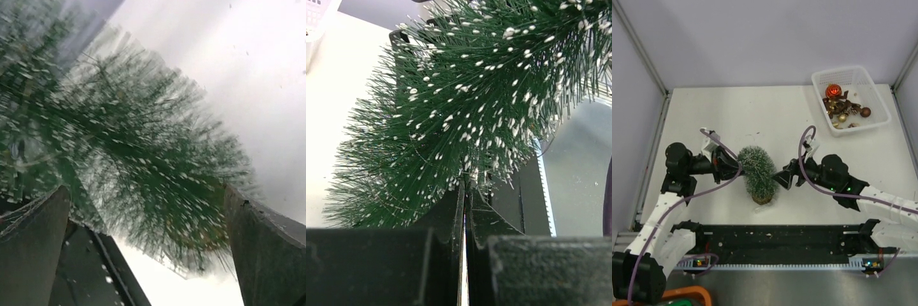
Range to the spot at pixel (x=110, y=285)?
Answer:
35.9 centimeters.
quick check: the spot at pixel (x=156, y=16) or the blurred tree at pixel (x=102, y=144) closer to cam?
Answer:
Should be the blurred tree at pixel (x=102, y=144).
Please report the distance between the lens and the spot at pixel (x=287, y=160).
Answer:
It's about 29.5 centimeters away.
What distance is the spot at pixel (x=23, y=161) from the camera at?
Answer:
Around 17.4 centimeters.
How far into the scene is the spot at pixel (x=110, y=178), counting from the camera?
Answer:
About 19.6 centimeters.
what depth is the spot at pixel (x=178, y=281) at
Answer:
Somewhere near 31.3 centimeters.
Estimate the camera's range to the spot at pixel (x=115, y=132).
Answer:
I'd say 18.6 centimeters.
